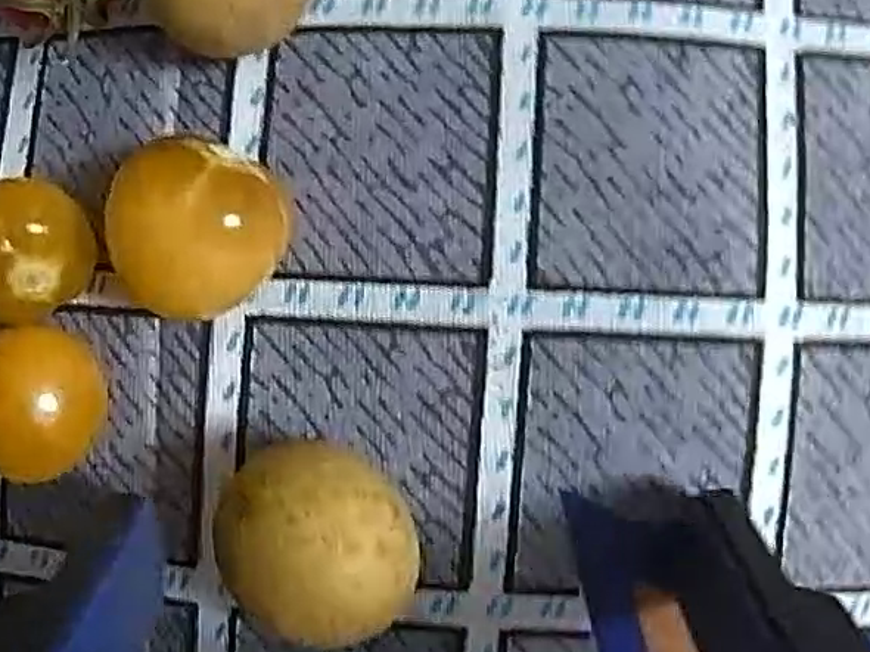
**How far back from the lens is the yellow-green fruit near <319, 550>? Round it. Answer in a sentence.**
The yellow-green fruit near <319, 550> appears at a camera distance of 10 cm.

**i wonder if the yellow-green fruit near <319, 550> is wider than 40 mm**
No

